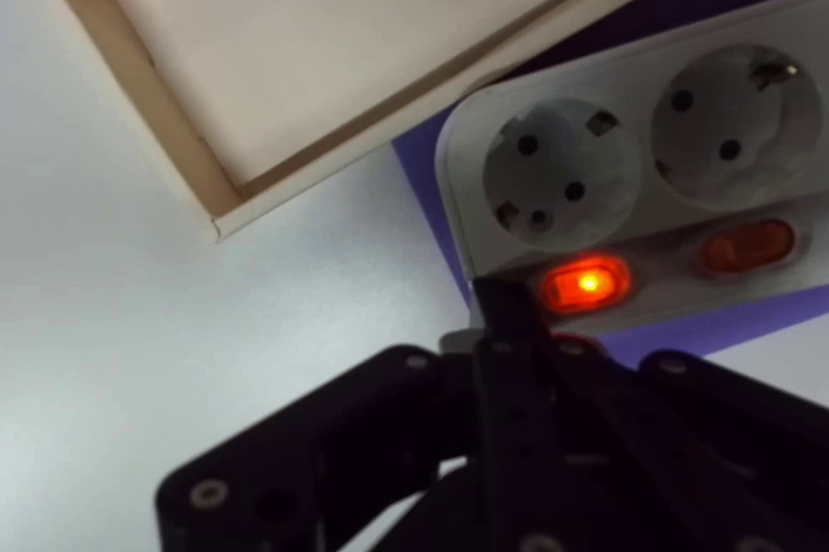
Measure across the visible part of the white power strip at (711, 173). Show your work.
Physical size ≈ 7.2 cm
Edges: (670, 31), (748, 299)
Size in the image = sqrt((748 - 670)^2 + (299 - 31)^2) = 279 px
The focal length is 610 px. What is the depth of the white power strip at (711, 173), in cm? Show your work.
Distance from the camera = focal length * physical size / size in the image = 610 * 7.2 / 279 = 15.7 cm
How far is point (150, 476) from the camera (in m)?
0.246
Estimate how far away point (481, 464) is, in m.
0.088
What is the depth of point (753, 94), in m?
0.157
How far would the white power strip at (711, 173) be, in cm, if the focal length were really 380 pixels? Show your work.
Distance from the camera = focal length * physical size / size in the image = 380 * 7.2 / 279 = 9.8 cm
